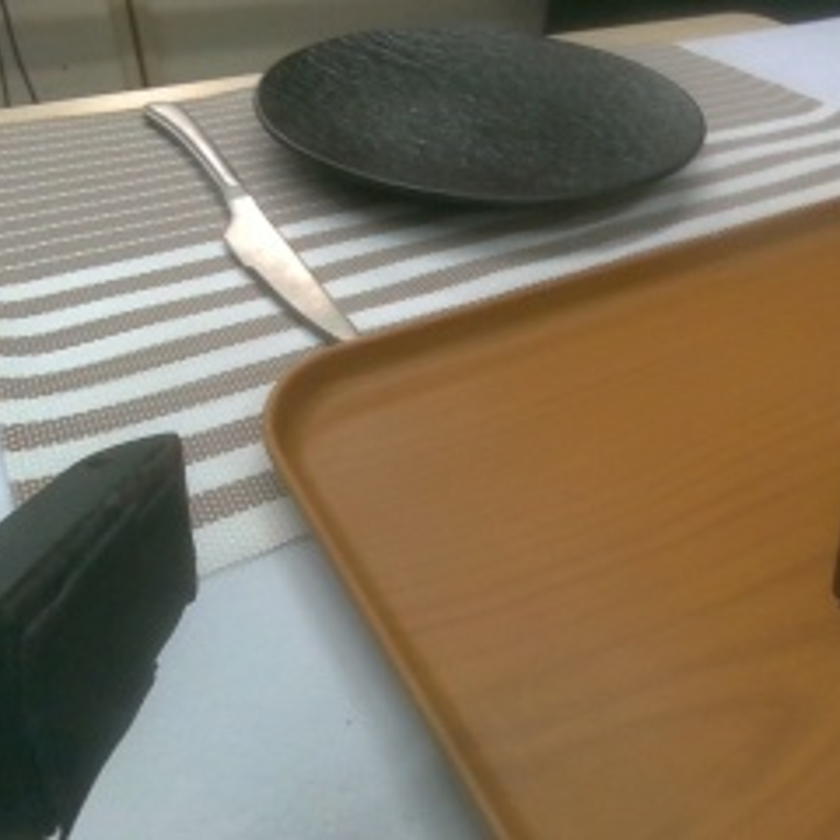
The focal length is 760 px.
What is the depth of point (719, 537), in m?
0.20
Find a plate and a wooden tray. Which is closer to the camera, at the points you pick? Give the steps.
Plate: at (481, 117), depth ≈ 37.4 cm
Wooden tray: at (561, 456), depth ≈ 21.3 cm
Depths: 21.3 < 37.4
Closer to the camera: wooden tray
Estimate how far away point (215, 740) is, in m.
0.15
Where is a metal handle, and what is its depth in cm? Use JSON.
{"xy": [166, 113], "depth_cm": 36.6}
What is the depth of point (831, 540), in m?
0.20
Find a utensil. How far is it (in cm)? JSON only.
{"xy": [257, 243], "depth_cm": 28.7}
